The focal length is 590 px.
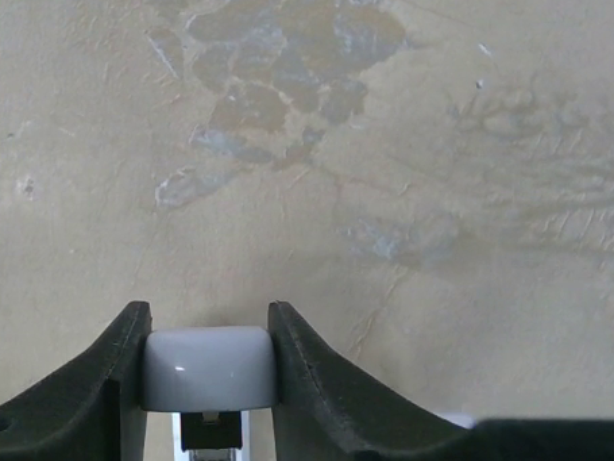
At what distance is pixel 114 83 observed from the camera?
225 mm

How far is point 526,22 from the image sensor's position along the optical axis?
240 millimetres

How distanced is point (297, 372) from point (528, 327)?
0.175 m

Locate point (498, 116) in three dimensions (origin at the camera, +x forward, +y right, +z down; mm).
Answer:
(241, 73, -43)

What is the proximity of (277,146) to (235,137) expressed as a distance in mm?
17

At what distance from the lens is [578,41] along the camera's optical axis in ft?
0.795

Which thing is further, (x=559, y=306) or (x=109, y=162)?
(x=559, y=306)

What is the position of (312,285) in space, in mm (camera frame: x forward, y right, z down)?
(239, 1, 22)

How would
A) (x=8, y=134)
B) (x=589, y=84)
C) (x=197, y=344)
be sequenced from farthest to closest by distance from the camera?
(x=589, y=84), (x=8, y=134), (x=197, y=344)

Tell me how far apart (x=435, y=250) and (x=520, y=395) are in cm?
7.0

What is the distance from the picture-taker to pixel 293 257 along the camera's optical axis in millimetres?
238

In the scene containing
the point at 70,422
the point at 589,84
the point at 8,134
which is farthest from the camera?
the point at 589,84

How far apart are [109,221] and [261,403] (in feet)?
0.440

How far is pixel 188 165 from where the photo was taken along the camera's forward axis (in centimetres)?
23.0

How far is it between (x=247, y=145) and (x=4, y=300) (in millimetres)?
119

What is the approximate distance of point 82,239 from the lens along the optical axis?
8.97 inches

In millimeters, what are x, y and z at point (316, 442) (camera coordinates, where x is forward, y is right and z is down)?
(80, 1, 29)

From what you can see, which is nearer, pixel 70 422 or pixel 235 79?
pixel 70 422

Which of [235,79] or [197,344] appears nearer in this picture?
[197,344]

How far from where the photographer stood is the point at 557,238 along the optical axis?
24.8 centimetres

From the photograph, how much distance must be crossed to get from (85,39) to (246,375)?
16.3 cm

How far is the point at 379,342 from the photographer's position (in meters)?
0.244

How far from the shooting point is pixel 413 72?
0.776 ft
